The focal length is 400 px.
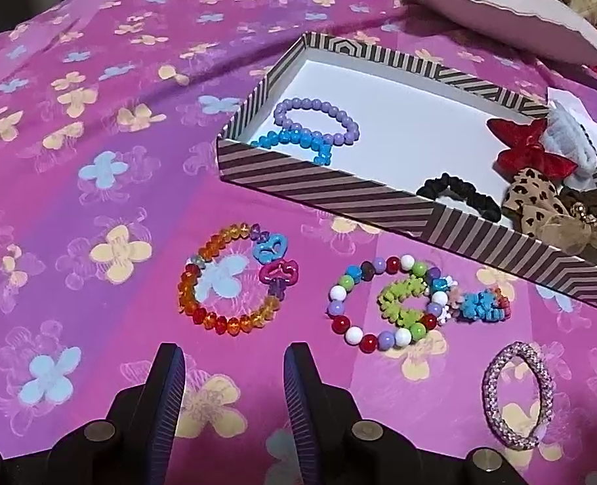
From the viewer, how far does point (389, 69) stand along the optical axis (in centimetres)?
40.4

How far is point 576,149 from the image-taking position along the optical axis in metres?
0.313

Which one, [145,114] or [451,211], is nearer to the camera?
[451,211]

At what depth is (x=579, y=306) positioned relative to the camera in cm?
24.9

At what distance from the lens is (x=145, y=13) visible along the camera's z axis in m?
0.512

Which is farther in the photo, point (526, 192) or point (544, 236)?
point (526, 192)

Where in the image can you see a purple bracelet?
[315, 120]

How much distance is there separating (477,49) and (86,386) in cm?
66.9

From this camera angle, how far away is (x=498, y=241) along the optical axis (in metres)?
0.241

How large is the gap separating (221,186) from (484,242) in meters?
0.186

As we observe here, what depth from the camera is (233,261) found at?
9.48 inches

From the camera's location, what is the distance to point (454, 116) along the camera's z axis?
15.02 inches

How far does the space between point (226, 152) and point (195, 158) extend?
0.044 m

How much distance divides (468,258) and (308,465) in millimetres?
219

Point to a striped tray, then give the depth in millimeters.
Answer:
(426, 221), 251 millimeters

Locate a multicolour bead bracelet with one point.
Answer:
(386,302)

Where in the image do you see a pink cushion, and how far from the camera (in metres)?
(508, 11), 0.467 metres

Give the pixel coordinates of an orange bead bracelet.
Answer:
(229,284)

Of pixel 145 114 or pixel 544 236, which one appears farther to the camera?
pixel 145 114

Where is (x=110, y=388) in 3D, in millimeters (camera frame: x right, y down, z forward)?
(-94, 75, 180)

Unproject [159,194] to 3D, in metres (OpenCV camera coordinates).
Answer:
(-0.097, -0.034, 0.271)

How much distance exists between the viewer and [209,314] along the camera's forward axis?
21.6cm

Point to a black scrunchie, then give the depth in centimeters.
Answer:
(462, 194), 29.2 centimeters
